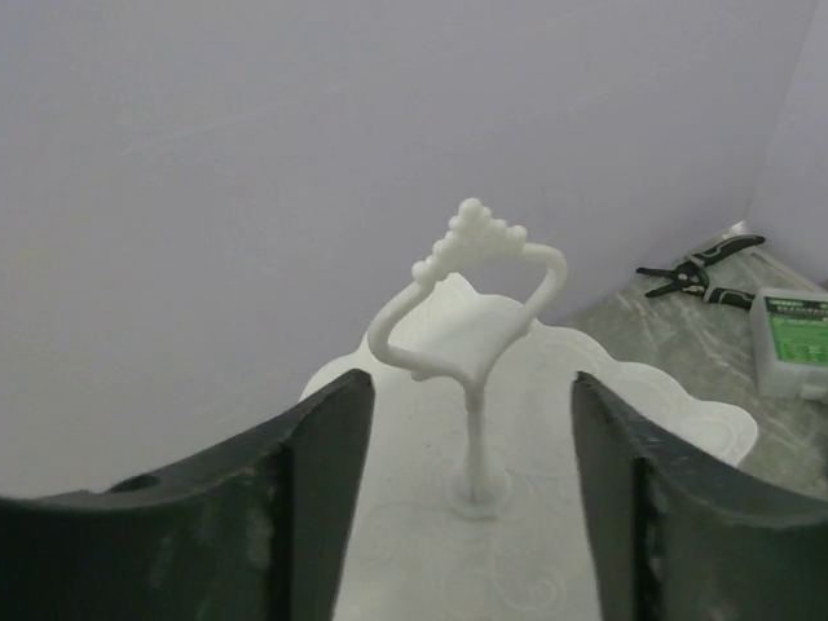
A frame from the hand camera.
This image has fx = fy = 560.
Question: What is the distance between the camera and the white three-tier scalloped stand at [468, 550] in centimeters? Round it.
Answer: That's 17 cm.

